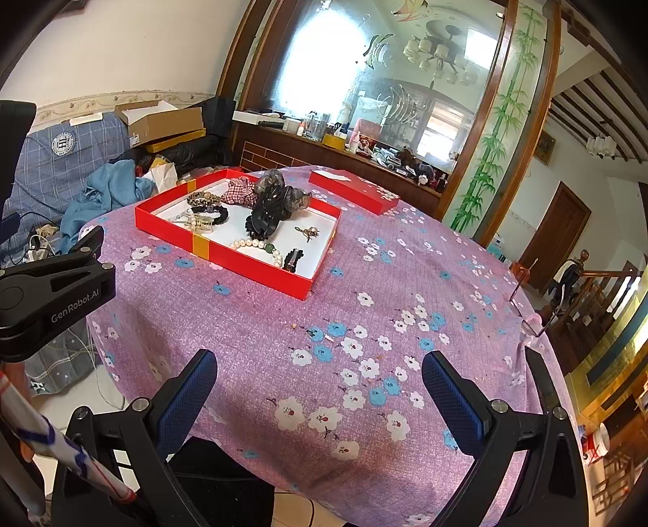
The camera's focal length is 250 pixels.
> pixel (435, 374) further than 6 centimetres from cam
True or false?
true
> I wonder if pixel (315, 86) is further away from the camera than pixel (374, 203). True or false?
true
> For the log: distance between pixel (374, 203) and pixel (123, 156)? No need to be exact. Spell it out.
one hundred seventeen centimetres
> nearer the camera? pixel (170, 176) or pixel (239, 258)
pixel (239, 258)
> Say the depth of pixel (483, 119). No need to be exact. Spell it out.
seventy-one centimetres
> Using depth, how far is pixel (170, 176) from pixel (435, 374)? No need to be exact. Spell it out.
one hundred eleven centimetres
> i need the depth for pixel (123, 156)
No need to be exact. Spell it out.
eighty centimetres
> What distance is there between pixel (239, 258) and pixel (483, 119)? No need to be exact. Spell it out.
one hundred eleven centimetres
